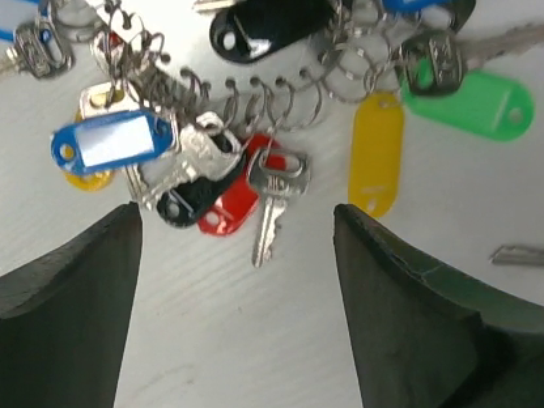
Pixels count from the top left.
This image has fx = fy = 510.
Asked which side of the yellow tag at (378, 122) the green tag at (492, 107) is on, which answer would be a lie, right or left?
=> Left
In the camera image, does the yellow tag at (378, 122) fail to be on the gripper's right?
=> No
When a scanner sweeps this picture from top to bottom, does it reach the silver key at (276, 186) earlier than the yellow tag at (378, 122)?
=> No
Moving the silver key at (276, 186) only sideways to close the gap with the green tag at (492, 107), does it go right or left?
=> Right
